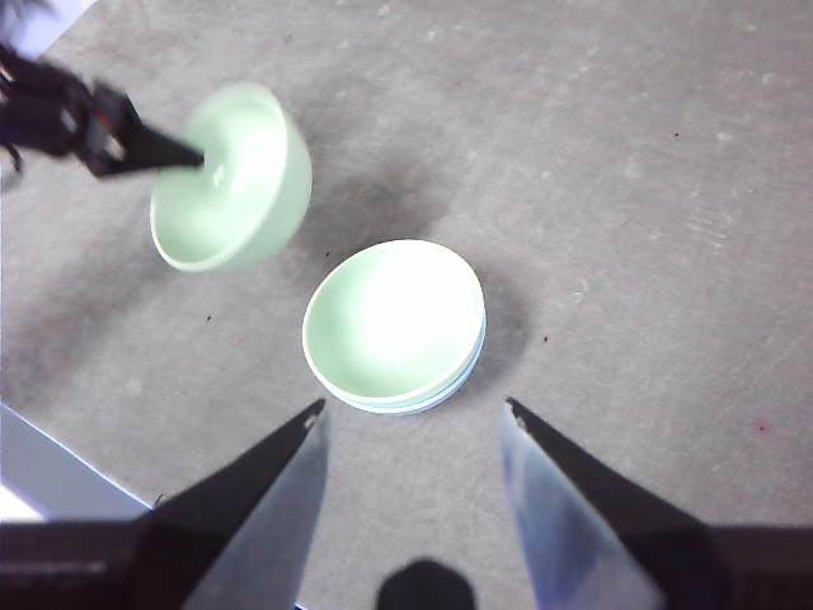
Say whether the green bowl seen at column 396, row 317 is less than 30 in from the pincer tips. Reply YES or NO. YES
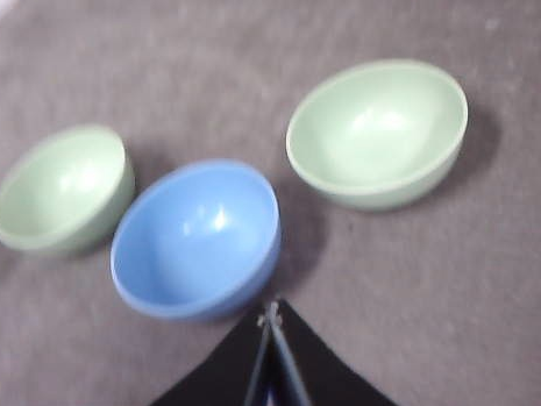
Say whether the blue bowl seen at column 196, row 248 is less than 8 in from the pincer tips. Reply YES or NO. NO
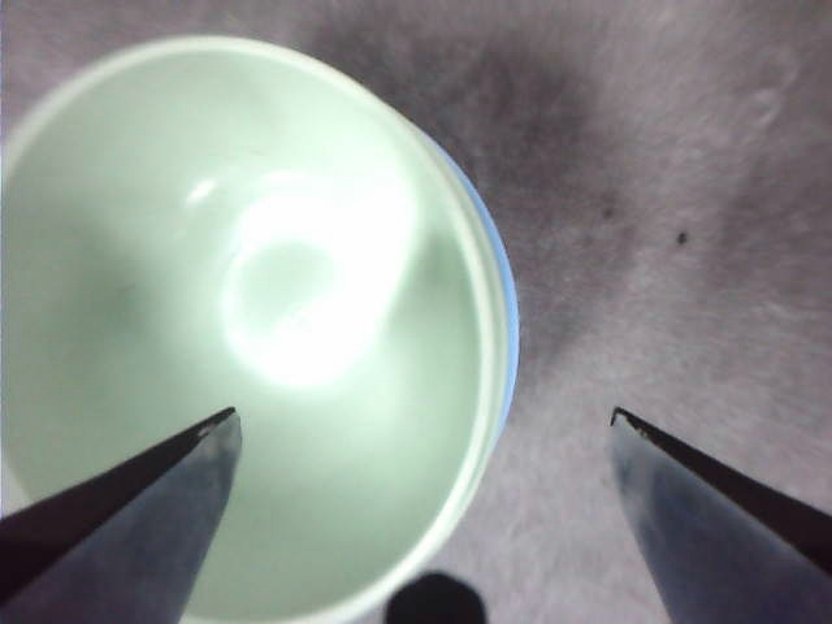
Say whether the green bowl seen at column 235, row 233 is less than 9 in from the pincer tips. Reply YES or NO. YES
